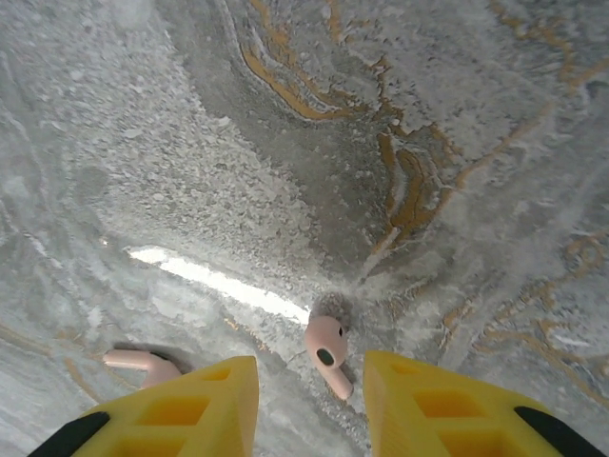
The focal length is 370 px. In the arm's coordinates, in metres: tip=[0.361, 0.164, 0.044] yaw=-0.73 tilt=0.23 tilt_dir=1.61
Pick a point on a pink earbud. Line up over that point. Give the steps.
Pink earbud: pixel (324, 333)
Going straight down, the gripper lands at: (321, 322)
Error right in the picture ~ 0.001 m
Error up in the picture ~ -0.003 m
Picture right, in the arm's axes = (cos(yaw), sin(yaw)) = (cos(-0.73), sin(-0.73)) = (0.745, -0.667)
Picture up, in the arm's axes = (-sin(yaw), cos(yaw)) = (0.667, 0.745)
Move = error right * picture right + error up * picture up = 0.001 * (0.745, -0.667) + (-0.003) * (0.667, 0.745) = (-0.001, -0.003) m
Target = tip + move = (0.361, 0.164) + (-0.001, -0.003) = (0.360, 0.161) m
Distance to move = sqrt((-0.001)**2 + (-0.003)**2) = 0.003 m
Lined up before the move (within 0.02 m)? 0.003 < 0.02, so yes
